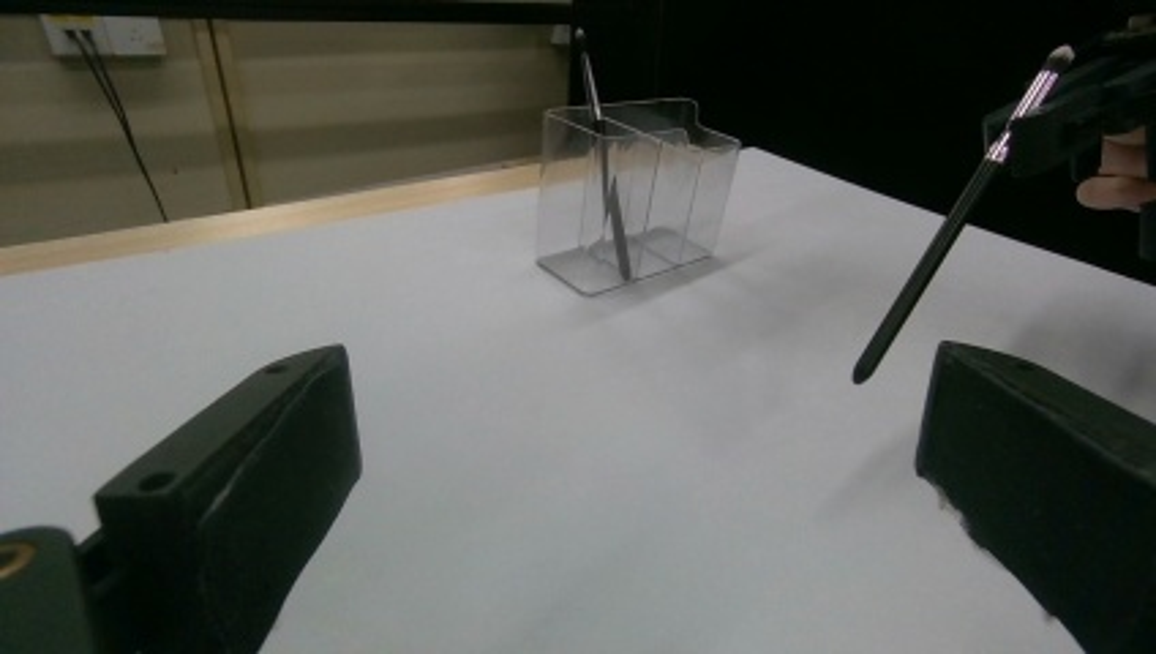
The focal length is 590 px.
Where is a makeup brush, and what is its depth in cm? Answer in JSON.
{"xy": [1061, 55], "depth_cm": 23.4}
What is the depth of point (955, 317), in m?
0.397
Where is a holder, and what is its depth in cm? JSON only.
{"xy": [669, 156], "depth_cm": 35.1}
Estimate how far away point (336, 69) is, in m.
1.361
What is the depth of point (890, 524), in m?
0.241
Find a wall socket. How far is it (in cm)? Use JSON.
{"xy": [126, 36], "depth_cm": 110.0}
